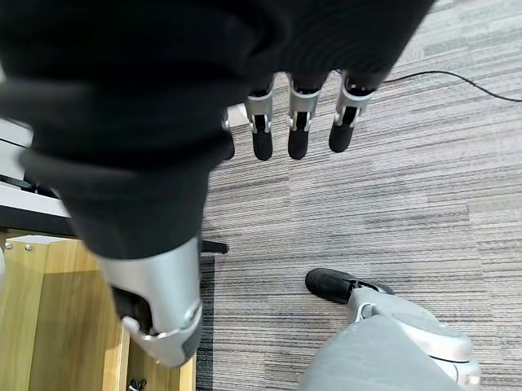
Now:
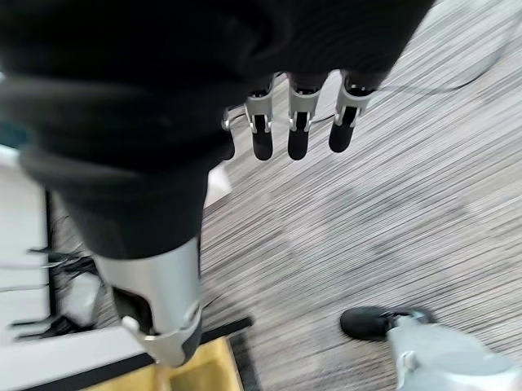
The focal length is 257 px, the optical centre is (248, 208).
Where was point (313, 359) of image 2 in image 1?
[270, 299]
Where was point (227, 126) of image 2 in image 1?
on the gripper
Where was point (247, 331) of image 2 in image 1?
[220, 256]
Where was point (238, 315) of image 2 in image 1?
[217, 239]
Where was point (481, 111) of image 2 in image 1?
[521, 134]
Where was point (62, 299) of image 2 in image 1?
hidden
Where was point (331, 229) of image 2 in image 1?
[334, 193]
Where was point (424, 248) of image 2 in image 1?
[411, 238]
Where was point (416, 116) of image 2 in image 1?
[460, 117]
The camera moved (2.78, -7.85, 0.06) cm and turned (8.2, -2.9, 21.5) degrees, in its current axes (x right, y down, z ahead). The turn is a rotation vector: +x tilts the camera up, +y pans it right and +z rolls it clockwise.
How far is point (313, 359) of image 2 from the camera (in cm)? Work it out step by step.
Match in image 1: (270, 299)
Lens distortion: small
With the camera's turn undone = (270, 299) rotated by (-8.2, 2.9, -21.5) degrees = (326, 325)
Shift in y = 325 - 359 = -34 px
Pixels from centre = 325 - 208 = 117 px
Depth = (focal length · move down - pixels from centre · move ahead) / shift = (257 · (-7.85) - 117 · 0.06) / (-34) = (-2017.45 - 7.02) / (-34) = -2024.47 / (-34) = 59.5 cm
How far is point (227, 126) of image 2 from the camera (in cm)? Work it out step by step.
Match in image 1: it moves with the camera, so can't triangulate
Depth ≈ 6.3 cm
